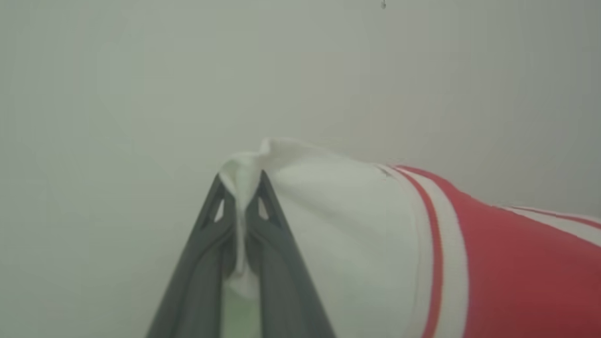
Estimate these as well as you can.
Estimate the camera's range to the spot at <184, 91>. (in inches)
16.4
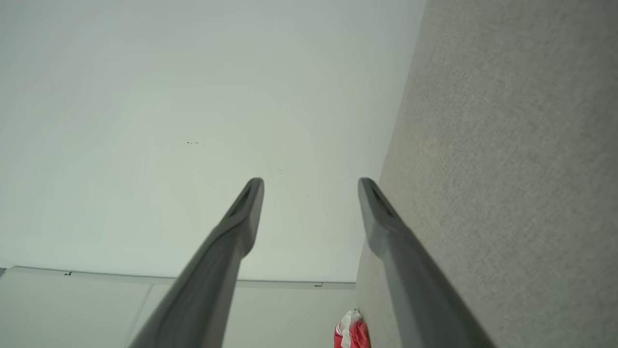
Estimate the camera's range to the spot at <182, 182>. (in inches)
31.6
